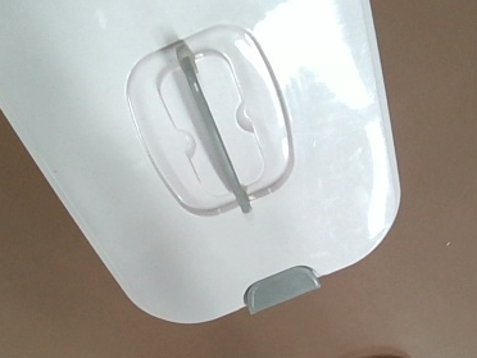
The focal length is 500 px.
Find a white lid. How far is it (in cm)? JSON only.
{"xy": [92, 37], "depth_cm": 28.9}
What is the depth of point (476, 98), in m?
0.53
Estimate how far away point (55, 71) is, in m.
0.30
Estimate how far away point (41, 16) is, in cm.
27.8
